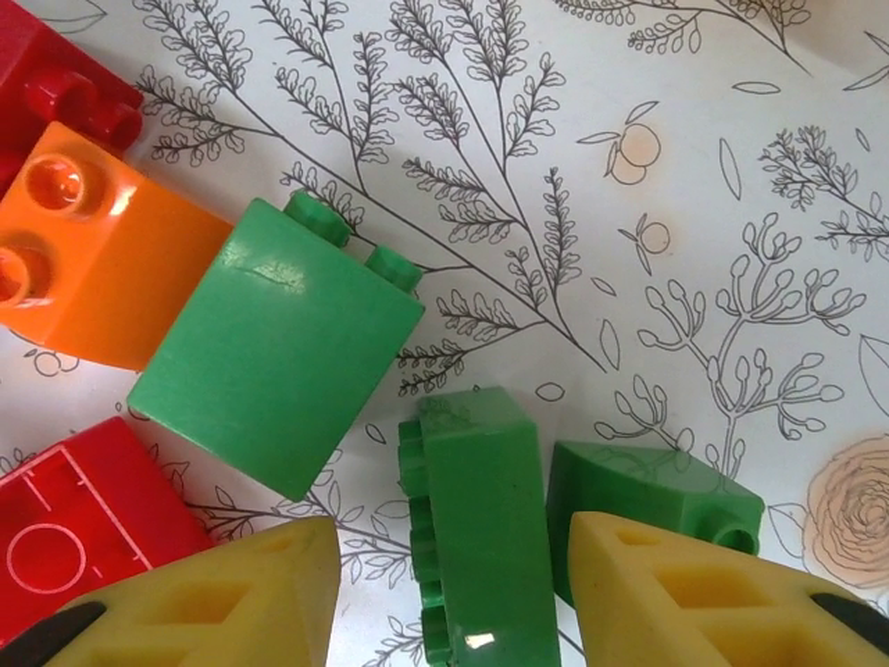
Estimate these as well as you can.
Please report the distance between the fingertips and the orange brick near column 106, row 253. 0.073 meters
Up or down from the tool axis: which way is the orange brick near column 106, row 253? up
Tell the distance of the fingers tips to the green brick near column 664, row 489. 0.039 meters
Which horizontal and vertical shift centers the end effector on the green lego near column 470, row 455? 0.002 meters right and 0.017 meters up
